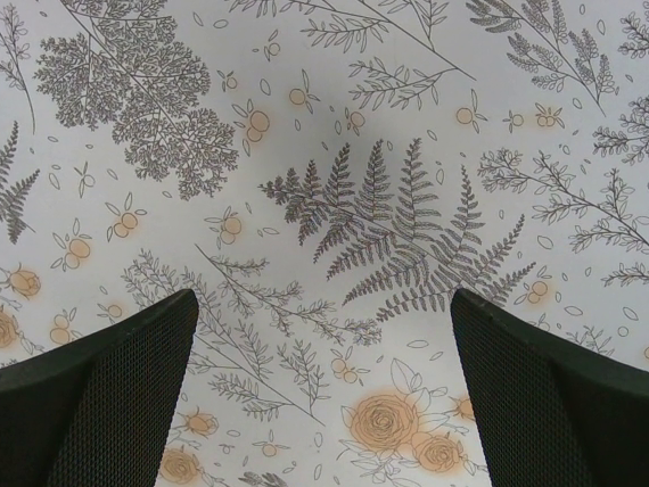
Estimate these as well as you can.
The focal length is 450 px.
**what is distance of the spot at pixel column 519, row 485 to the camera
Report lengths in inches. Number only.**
3.8

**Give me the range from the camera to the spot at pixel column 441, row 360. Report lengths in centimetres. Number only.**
26.7

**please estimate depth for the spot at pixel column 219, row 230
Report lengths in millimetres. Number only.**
256

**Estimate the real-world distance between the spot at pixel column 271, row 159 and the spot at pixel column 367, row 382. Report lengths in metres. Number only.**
0.145

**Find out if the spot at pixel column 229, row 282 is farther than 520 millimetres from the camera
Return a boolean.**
false

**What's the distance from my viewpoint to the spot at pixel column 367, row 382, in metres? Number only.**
0.273

